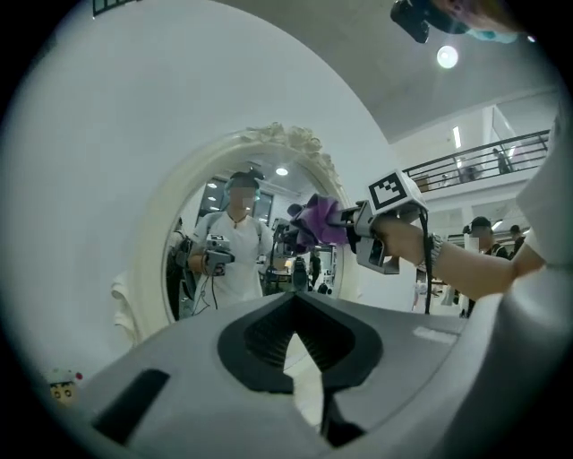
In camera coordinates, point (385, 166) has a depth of 78.0 cm.
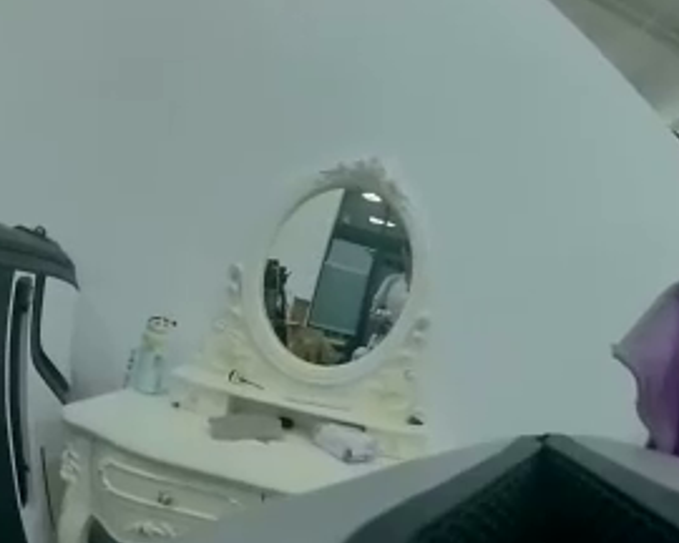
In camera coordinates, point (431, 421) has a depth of 118.3 cm.
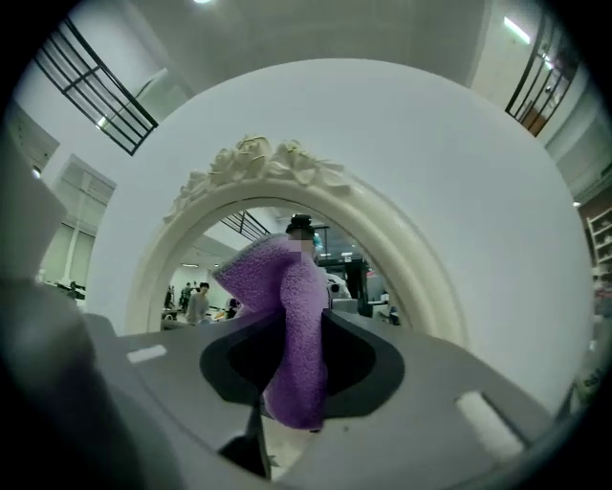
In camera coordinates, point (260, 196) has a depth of 19.6 cm.
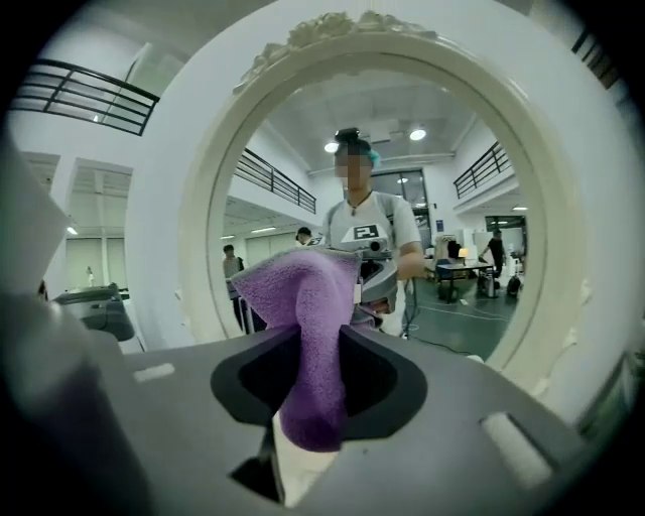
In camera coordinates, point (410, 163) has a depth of 492.2 cm.
